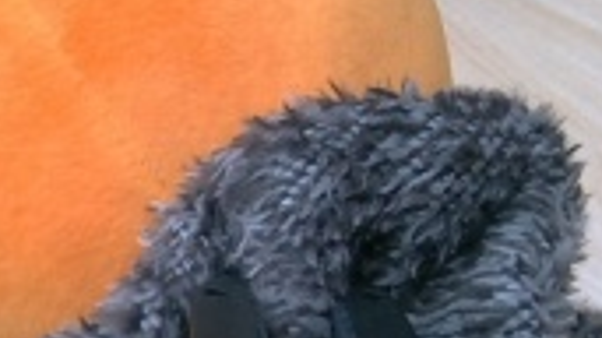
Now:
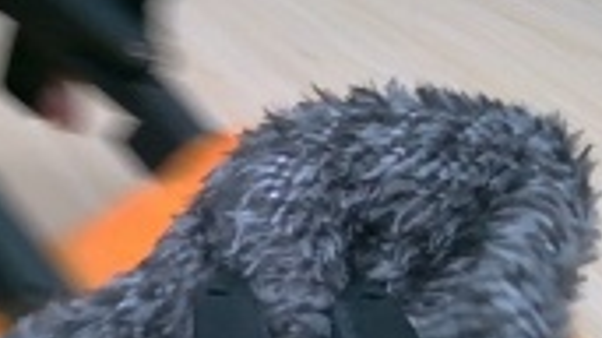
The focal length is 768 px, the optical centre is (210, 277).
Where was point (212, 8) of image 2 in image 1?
out of view
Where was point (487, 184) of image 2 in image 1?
moved
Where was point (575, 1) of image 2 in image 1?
out of view
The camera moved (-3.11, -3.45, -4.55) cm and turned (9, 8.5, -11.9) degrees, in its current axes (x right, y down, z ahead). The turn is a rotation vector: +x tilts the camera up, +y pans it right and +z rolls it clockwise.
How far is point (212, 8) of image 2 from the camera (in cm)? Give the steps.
Same point in image 1: out of view, so can't triangulate
Depth by eye ≈ 46.8 cm
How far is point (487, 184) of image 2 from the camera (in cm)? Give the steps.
Same point in image 1: it moved, so can't triangulate
Depth by eye ≈ 8.7 cm
